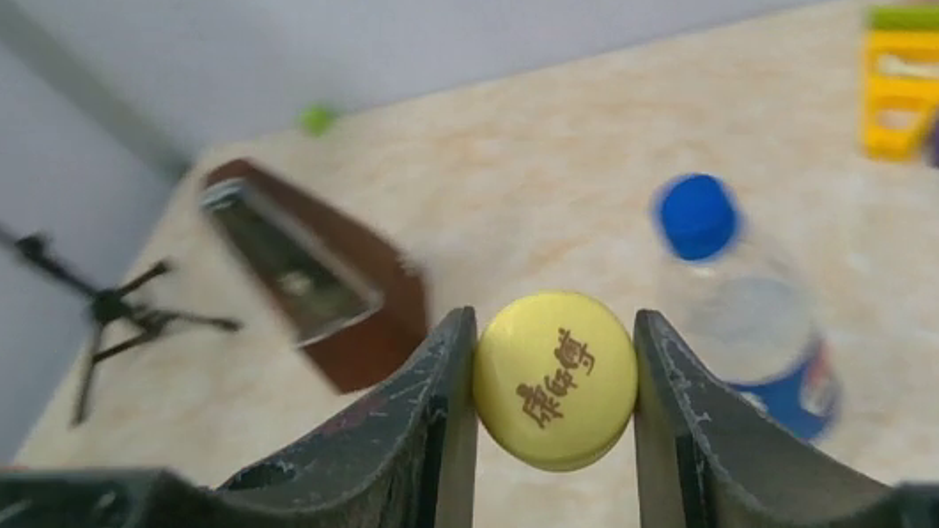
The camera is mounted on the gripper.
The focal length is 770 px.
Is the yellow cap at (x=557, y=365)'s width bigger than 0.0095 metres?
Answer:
yes
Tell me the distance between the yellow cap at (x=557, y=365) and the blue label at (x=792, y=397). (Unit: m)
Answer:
0.255
